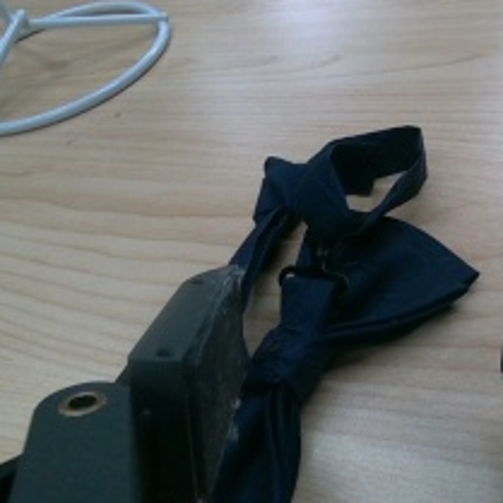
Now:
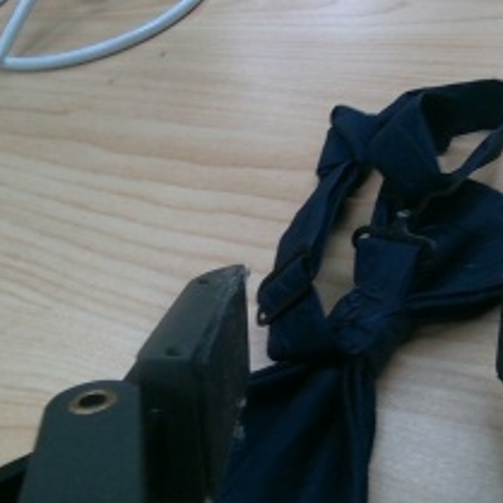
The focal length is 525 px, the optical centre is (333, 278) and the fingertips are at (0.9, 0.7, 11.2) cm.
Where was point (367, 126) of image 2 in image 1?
[295, 174]
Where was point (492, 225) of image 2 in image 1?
[407, 257]
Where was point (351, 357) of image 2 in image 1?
[273, 386]
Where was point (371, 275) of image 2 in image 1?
[293, 310]
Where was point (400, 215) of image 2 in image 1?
[319, 254]
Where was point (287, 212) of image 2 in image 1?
[227, 256]
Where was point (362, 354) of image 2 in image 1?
[283, 383]
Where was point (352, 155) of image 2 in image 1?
[282, 201]
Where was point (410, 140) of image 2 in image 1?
[322, 186]
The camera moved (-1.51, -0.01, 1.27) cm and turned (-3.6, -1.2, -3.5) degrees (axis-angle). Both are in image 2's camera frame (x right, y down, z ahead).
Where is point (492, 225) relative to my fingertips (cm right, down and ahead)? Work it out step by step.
In image 1: (407, 257)
Lens distortion: small
Corrected for the turn = (407, 257) rotated by (3.6, 1.2, 3.5) degrees = (421, 229)
Disparity in x = 421 − 492 = -71 px
Pixels from centre = 421 − 333 = 88 px
Depth = (focal length × move right − pixels from centre × move ahead) ÷ disparity = (525 × (-1.51) − 88 × 1.27) ÷ (-71) = (-792.75 − 111.76) ÷ (-71) = -904.51 ÷ (-71) = 12.7 cm
Right of the camera = (x − centre x) × depth ÷ focal length = (492 − 333) × 12.7 ÷ 525 = 3.8 cm
Down from the camera = (y − centre y) × depth ÷ focal length = (225 − 278) × 12.7 ÷ 525 = -1.3 cm
From the fingertips = (right, down, depth) − fingertips = (3.8, -1.3, 12.7) − (0.9, 0.7, 11.2) = (2.9, -2.0, 1.5) cm
Between the fingers? no
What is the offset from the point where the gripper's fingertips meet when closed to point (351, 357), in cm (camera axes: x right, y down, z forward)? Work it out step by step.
In image 1: (273, 386)
Lens distortion: small
Corrected for the turn = (273, 386) rotated by (3.6, 1.2, 3.5) degrees = (279, 348)
Disparity in x = 279 − 351 = -72 px
Pixels from centre = 279 − 333 = -54 px
Depth = (focal length × move right − pixels from centre × move ahead) ÷ disparity = (525 × (-1.51) − (-54) × 1.27) ÷ (-72) = (-792.75 − (-68.58)) ÷ (-72) = -724.17 ÷ (-72) = 10.1 cm
Right of the camera = (x − centre x) × depth ÷ focal length = (351 − 333) × 10.1 ÷ 525 = 0.3 cm
Down from the camera = (y − centre y) × depth ÷ focal length = (357 − 278) × 10.1 ÷ 525 = 1.5 cm
From the fingertips = (right, down, depth) − fingertips = (0.3, 1.5, 10.1) − (0.9, 0.7, 11.2) = (-0.6, 0.8, -1.1) cm
Between the fingers? yes
